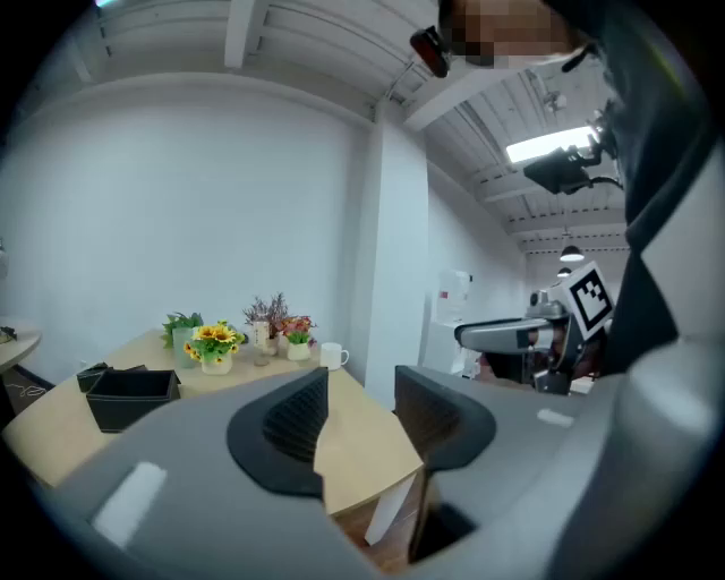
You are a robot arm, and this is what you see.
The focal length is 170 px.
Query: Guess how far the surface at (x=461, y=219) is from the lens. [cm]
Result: Its depth is about 213.4 cm.
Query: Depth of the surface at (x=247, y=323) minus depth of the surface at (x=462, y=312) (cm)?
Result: Estimated -79.6 cm.
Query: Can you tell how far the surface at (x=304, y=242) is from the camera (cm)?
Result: Roughly 108.2 cm from the viewpoint.
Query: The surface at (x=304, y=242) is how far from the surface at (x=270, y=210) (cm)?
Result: Estimated: 30.5 cm.
